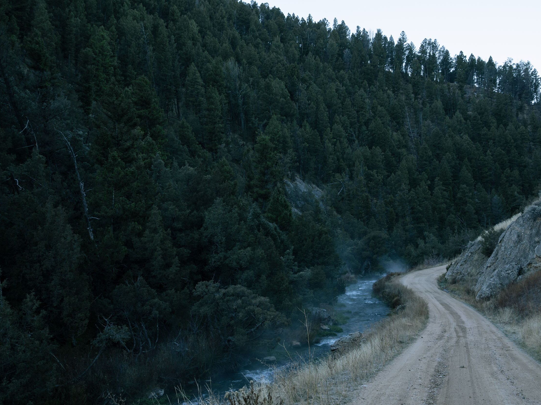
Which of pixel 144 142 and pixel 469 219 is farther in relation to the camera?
pixel 469 219

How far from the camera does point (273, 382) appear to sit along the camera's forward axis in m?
7.46

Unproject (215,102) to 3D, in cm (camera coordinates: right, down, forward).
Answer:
(-913, -1687, 5609)

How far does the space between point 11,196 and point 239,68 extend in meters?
63.0

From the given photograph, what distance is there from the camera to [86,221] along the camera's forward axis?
67.9 ft

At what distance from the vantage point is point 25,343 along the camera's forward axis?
11937 mm

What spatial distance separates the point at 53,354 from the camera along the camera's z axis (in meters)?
14.8

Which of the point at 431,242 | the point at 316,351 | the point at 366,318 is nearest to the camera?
the point at 316,351

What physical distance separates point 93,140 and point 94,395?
20168 millimetres

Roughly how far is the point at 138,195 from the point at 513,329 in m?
22.4

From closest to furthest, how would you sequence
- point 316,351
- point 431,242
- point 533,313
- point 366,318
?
point 533,313
point 316,351
point 366,318
point 431,242

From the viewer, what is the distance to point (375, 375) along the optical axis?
789cm

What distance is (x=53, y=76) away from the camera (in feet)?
105

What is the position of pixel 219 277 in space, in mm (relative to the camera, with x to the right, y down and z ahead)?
(-3703, 5454, 24256)

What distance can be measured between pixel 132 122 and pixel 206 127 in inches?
1086

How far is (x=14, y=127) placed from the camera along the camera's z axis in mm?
25434

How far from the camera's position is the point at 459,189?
3065 inches

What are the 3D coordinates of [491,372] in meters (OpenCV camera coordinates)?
(5.24, 4.03, 7.63)

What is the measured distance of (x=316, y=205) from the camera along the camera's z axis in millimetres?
48460

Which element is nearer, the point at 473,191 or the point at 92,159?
the point at 92,159

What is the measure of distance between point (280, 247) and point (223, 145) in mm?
30042

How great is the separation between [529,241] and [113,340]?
24.6 meters

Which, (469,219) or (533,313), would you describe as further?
(469,219)
